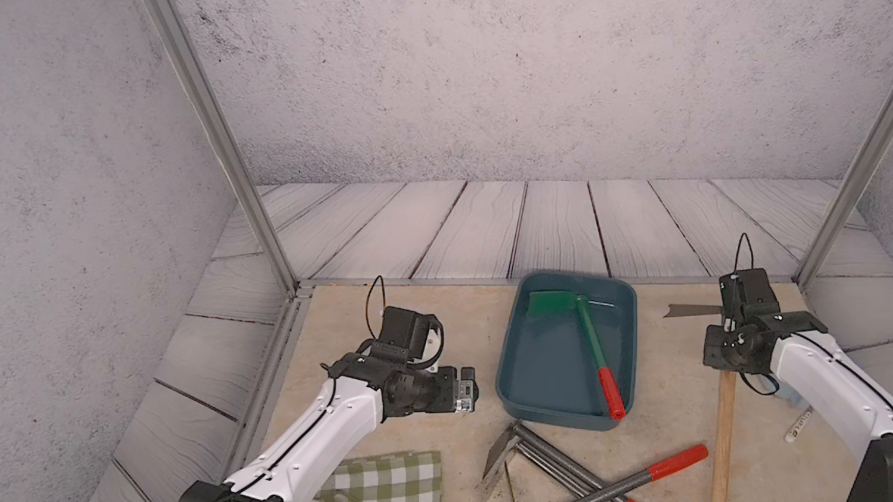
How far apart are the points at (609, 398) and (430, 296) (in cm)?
50.0
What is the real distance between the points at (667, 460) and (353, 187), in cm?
78.7
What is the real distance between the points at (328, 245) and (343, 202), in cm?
13.0
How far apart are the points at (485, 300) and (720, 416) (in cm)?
55.8
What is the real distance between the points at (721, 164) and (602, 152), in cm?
23.6
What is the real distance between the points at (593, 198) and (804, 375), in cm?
62.6
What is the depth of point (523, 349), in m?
1.115
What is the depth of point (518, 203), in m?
1.122
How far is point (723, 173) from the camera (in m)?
1.069
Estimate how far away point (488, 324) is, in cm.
115.3
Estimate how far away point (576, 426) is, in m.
0.993
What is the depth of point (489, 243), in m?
1.196
